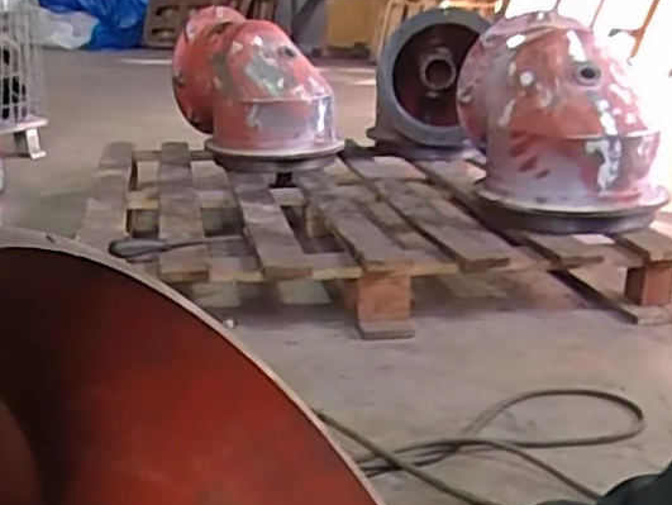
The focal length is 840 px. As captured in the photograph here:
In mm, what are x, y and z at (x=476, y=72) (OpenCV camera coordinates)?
(270, -346, 1625)

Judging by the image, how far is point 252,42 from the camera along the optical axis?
1917 mm

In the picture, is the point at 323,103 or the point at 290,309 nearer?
the point at 290,309

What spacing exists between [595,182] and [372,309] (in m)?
0.439

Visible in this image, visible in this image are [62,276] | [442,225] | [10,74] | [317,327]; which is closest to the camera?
[62,276]

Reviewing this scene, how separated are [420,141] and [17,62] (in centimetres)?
144.1

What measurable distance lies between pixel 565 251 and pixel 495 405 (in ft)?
1.419

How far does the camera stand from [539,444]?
3.474 ft

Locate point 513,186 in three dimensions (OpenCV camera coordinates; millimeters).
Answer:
(312, -117, 1500)

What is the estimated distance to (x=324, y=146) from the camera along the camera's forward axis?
198.3cm

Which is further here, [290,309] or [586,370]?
[290,309]

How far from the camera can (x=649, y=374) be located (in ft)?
4.164

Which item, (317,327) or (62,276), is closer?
(62,276)

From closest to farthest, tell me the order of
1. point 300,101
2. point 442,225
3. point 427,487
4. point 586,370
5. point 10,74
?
point 427,487, point 586,370, point 442,225, point 300,101, point 10,74

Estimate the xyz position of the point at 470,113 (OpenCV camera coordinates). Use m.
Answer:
(0.264, -0.275, 1.666)

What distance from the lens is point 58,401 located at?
426 millimetres

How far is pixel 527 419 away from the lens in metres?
1.118

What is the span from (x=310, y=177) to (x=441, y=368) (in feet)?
2.550

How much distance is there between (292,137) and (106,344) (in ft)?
5.049

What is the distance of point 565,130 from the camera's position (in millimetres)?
1427

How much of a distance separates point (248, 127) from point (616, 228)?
85.6 cm

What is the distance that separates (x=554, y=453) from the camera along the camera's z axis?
3.415 feet

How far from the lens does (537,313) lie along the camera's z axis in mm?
1495
